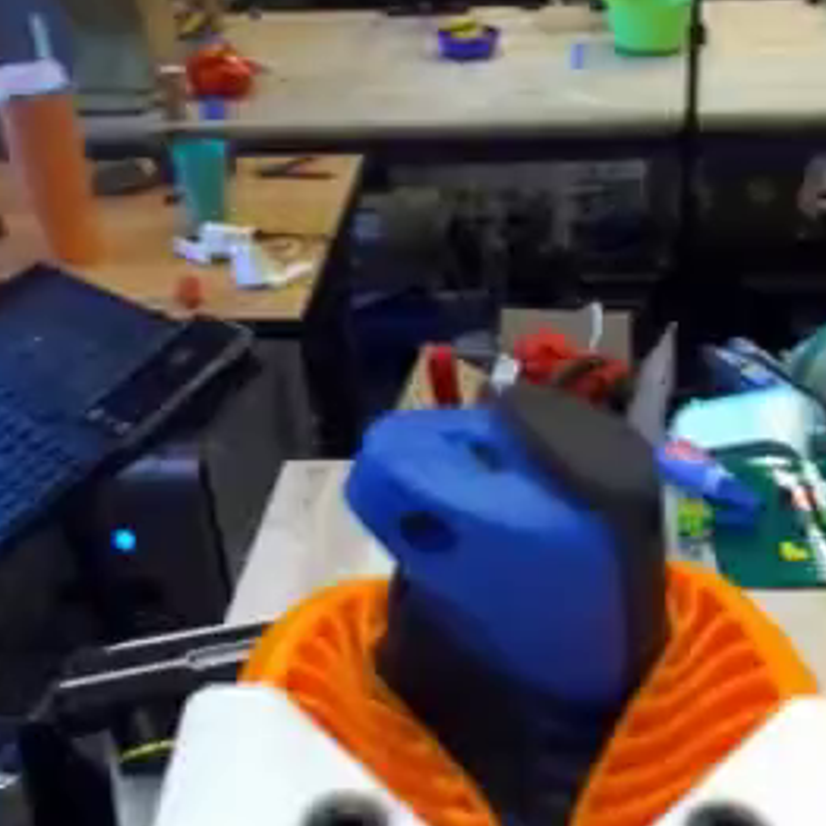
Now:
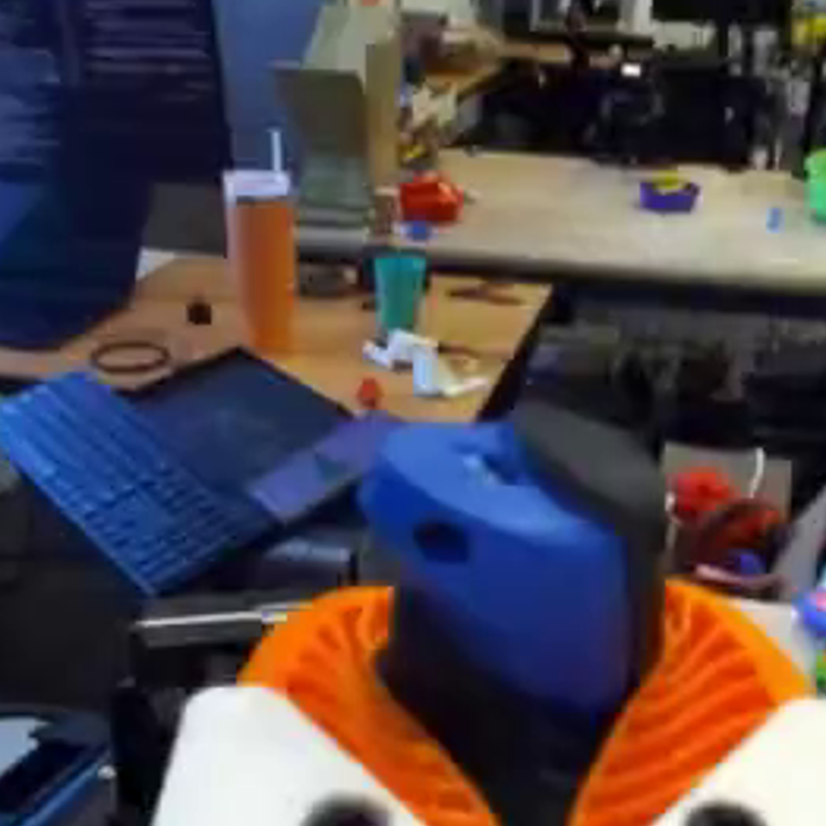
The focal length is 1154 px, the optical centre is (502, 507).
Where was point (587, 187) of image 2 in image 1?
[383, 41]
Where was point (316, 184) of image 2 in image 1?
[92, 69]
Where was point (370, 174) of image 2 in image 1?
[149, 52]
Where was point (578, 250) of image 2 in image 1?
[383, 112]
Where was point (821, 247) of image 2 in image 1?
[628, 83]
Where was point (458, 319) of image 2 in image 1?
[271, 202]
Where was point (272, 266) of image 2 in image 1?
[61, 168]
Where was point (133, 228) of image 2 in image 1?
out of view
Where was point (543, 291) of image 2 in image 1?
[354, 161]
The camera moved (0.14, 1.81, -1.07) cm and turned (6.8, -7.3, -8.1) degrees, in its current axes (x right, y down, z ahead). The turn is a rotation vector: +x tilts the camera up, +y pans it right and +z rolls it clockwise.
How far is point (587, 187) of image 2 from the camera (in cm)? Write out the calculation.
Match in image 1: (383, 41)
Lens distortion: small
With the camera's turn undone = (383, 41) rotated by (-6.8, 7.3, 8.1) degrees = (587, 193)
Parallax in y = 193 - 187 = 6 px, too small to triangulate
Depth ≈ 285.6 cm
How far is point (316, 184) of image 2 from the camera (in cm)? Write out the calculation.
Match in image 1: (92, 69)
Lens distortion: small
With the camera's turn undone = (92, 69) rotated by (-6.8, 7.3, 8.1) degrees = (314, 192)
Parallax in y = 192 - 184 = 8 px, too small to triangulate
Depth ≈ 240.1 cm
